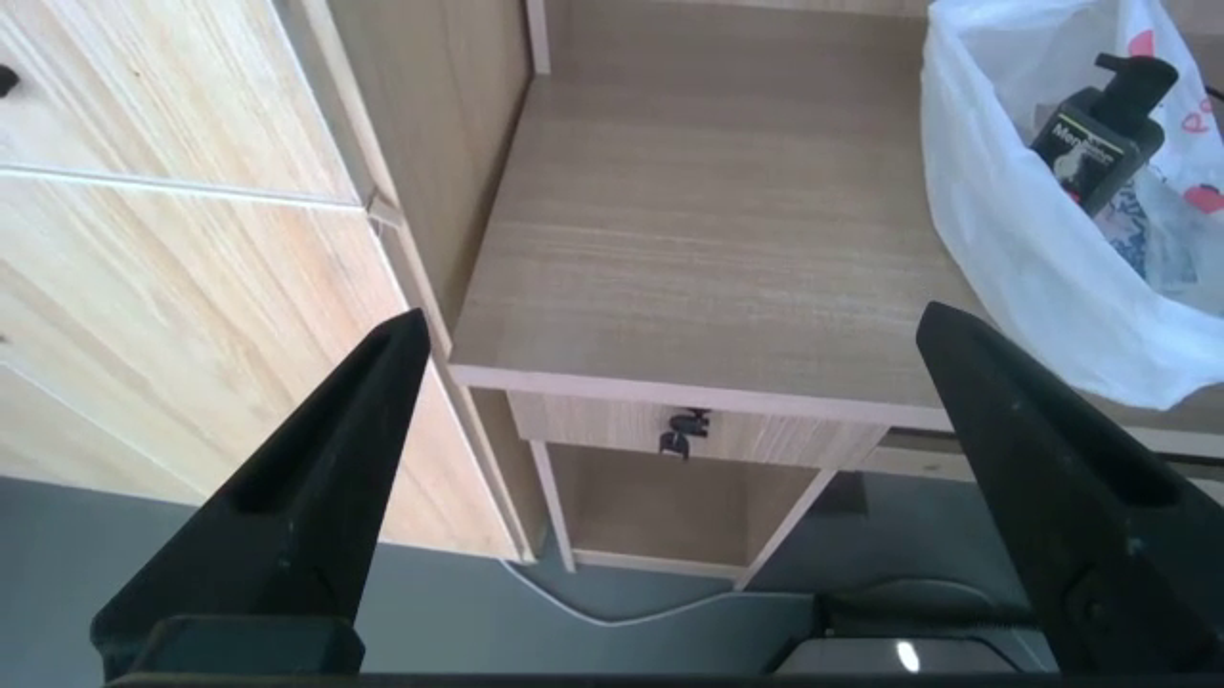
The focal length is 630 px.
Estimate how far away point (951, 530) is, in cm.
108.5
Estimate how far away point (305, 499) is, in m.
0.083
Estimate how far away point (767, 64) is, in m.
0.610
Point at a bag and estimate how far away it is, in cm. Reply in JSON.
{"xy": [1129, 343], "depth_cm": 35.5}
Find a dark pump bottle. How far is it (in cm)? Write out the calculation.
Pixel: (1098, 140)
Edge pixels: (1074, 96), (1150, 156)
Size in the image = √((1150 - 1074)² + (156 - 96)²) = 97 px
True size ≈ 6.2 cm
Distance = focal length × true size / size in the image = 630 × 6.2 / 97 = 40.3 cm
